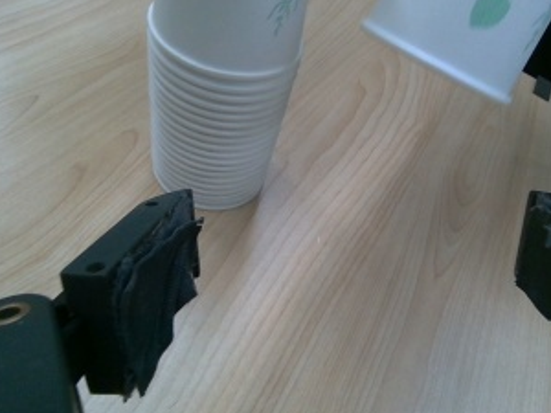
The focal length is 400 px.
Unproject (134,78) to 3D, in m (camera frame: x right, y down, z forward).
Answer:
(-0.103, -0.095, 0.306)

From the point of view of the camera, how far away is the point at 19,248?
215 mm

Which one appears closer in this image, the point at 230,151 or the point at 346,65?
the point at 230,151

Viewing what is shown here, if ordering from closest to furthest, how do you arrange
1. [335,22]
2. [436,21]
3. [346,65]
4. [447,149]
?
[436,21]
[447,149]
[346,65]
[335,22]

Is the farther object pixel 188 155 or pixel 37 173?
pixel 37 173

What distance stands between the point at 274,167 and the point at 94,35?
17.9cm

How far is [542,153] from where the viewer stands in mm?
364

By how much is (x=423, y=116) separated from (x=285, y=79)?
0.705ft

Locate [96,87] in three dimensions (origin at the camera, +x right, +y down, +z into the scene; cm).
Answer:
(-12.4, -8.3, 29.2)

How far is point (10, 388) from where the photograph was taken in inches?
2.07

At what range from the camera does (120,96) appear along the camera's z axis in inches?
11.46

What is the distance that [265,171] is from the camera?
0.821 feet

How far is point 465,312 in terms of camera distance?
24.3 cm

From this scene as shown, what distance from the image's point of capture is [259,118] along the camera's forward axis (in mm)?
197

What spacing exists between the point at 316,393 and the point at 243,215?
0.11 metres

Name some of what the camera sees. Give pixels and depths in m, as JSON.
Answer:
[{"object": "held cup", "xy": [465, 28], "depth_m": 0.126}]

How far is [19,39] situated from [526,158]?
428 mm

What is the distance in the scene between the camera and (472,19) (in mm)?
125
